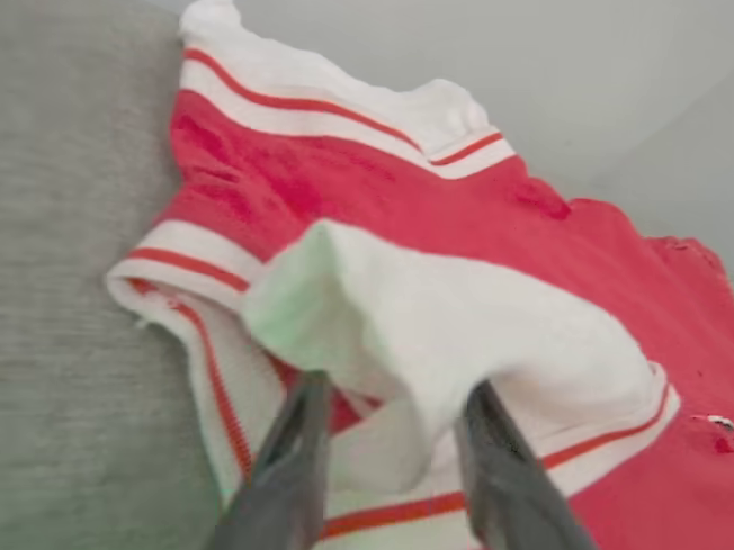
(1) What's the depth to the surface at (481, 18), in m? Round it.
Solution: 0.43 meters.
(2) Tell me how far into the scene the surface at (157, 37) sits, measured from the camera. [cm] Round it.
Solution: 21 centimeters.
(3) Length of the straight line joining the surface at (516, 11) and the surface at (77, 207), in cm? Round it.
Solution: 39 centimeters.
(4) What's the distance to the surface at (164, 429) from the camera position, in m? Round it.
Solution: 0.12 meters.
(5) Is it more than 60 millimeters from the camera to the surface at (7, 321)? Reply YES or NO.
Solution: YES.
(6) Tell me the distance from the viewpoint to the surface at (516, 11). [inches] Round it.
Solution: 17 inches.
